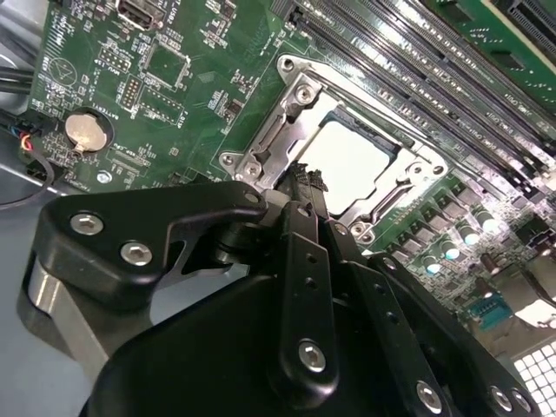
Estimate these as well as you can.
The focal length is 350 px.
**I need to know which is nearer the camera, point (19, 122) or point (320, 367). Answer in JSON.**
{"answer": "point (320, 367)"}

**Range to point (148, 242)? In inches, please. Answer in JSON.**
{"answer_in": 2.9}

**Is point (167, 280) in front of point (418, 51), as seen from the camera? Answer in JSON.**
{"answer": true}

**At what distance from the camera does point (315, 62) appear? In inches, please. Answer in JSON.**
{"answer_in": 5.8}

**Can you estimate how far point (315, 62) is from point (418, 51)? In inches, please. Answer in JSON.**
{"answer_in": 1.7}

**distance camera point (316, 214)
In inches, please. Answer in JSON.**
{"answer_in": 5.2}

